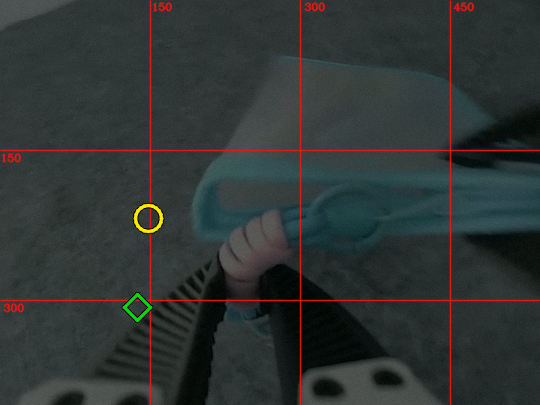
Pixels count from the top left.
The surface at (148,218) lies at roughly 9 inches from the camera.
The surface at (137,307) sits 9 inches from the camera.
